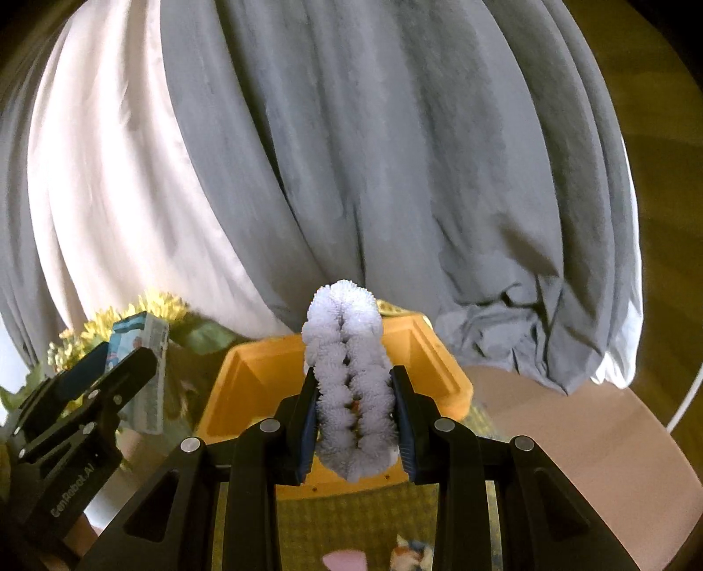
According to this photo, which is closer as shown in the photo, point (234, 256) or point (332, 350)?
point (332, 350)

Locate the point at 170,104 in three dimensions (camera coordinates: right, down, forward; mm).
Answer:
(-326, -349, 293)

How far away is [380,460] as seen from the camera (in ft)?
0.287

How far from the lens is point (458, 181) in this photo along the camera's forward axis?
0.354m

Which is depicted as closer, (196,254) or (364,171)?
(364,171)

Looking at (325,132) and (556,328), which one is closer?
(325,132)

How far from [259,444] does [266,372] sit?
0.353 meters

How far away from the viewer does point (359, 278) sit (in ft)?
1.403

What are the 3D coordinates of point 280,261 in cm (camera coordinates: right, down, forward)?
(-10.8, -6.0, 38.1)

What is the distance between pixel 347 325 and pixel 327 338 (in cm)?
1.1

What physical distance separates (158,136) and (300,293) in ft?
1.281

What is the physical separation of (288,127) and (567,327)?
525 mm

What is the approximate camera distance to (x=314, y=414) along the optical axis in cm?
9.3

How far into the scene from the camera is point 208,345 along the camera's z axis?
387 mm

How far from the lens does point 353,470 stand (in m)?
0.086

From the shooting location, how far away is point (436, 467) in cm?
6.2

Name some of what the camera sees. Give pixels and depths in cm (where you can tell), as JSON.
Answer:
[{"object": "patterned green mat", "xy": [351, 518], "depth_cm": 25.0}, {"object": "folded pale lilac fluffy towel", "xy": [349, 377], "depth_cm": 10.5}, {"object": "tissue pack", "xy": [151, 392]}]

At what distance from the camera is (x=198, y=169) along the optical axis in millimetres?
348
